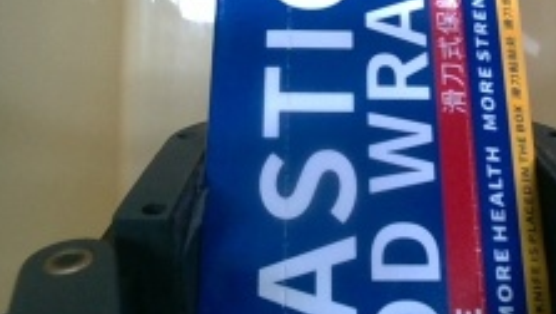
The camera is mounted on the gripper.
Input: Estimate, in the real 3D scene, the distance from the spot at pixel (549,220) to the box at (345,200).
Output: 3.1 centimeters.
Input: The spot at pixel (494,85) to the spot at pixel (322,158), how far?
Output: 3.0 centimeters.
Input: What distance is there between the spot at pixel (514,230) and the spot at pixel (46,163)?
Output: 13.8 centimeters.
